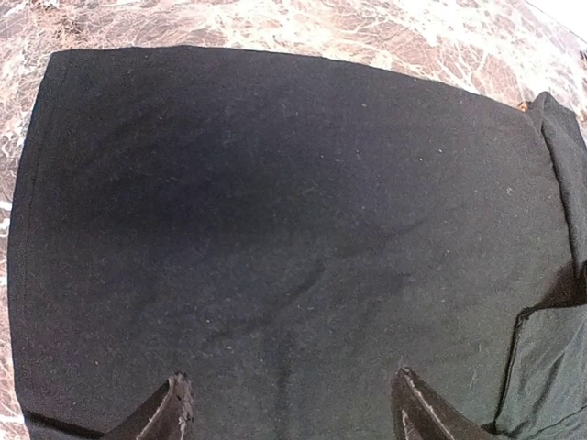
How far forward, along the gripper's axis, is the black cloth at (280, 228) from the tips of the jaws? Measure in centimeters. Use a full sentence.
Counting only the direction the gripper points, the black cloth at (280, 228) is ahead of the jaw tips by 12 centimeters.
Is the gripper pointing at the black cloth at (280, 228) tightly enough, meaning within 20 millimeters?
yes
